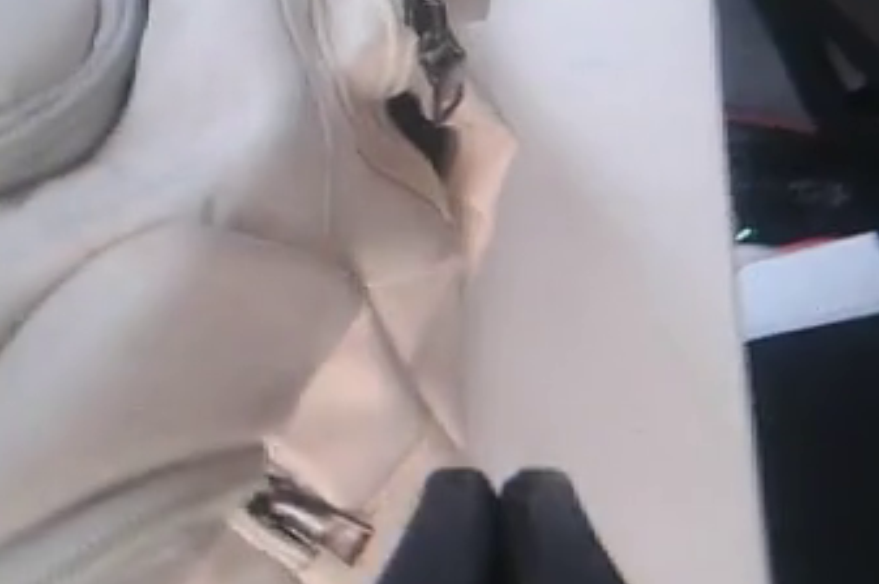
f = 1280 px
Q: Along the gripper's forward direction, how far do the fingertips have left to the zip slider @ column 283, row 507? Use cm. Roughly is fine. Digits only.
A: 16
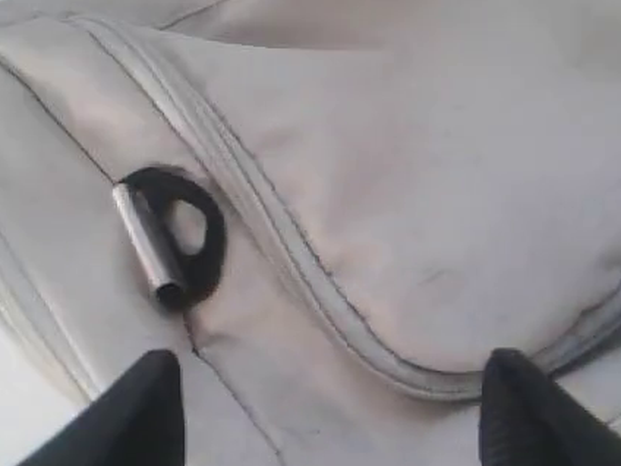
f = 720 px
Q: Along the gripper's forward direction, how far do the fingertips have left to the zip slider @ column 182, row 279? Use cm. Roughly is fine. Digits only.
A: 6
